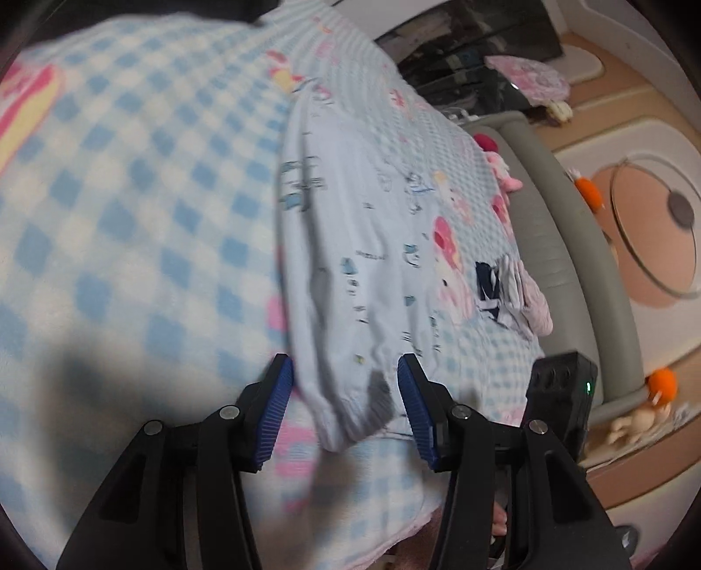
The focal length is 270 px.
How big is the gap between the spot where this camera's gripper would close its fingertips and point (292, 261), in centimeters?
5.5

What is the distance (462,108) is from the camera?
1.731m

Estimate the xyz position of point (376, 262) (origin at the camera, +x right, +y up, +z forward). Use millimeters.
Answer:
(21, 18, 170)

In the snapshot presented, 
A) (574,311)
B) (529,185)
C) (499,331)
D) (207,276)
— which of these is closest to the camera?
(207,276)

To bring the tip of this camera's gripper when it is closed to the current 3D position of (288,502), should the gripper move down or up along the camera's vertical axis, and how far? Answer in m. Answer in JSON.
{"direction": "down", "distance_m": 0.055}

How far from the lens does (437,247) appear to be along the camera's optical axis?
1.269 feet

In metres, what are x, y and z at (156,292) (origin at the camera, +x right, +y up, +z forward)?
(-0.064, -0.001, 0.076)

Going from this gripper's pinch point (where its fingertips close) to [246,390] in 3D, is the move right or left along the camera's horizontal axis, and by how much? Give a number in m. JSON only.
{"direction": "left", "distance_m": 0.035}

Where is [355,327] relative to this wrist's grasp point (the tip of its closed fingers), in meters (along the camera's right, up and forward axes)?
(0.006, 0.016, 0.006)

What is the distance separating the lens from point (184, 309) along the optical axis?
8.4cm

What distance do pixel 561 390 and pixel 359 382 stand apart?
17.3 centimetres

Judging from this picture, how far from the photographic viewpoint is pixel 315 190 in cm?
14.7

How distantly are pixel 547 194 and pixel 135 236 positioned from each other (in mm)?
1350

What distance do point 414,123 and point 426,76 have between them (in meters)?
1.435

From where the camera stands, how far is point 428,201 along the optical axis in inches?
17.09

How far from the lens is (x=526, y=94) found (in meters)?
1.042

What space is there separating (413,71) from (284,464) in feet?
7.310

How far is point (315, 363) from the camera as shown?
0.393ft

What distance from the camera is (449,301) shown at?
322 millimetres

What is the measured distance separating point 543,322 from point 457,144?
2.339 feet

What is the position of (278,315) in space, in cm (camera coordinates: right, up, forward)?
(-3.0, -1.1, 12.1)

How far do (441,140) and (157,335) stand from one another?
3.031 feet

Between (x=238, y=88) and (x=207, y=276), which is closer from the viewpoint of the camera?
(x=207, y=276)

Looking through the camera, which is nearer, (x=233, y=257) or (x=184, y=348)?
(x=184, y=348)

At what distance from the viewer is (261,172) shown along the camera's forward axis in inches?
5.58

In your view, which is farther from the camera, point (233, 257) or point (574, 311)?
point (574, 311)

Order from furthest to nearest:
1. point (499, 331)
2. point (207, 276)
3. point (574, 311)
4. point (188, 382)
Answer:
1. point (574, 311)
2. point (499, 331)
3. point (207, 276)
4. point (188, 382)
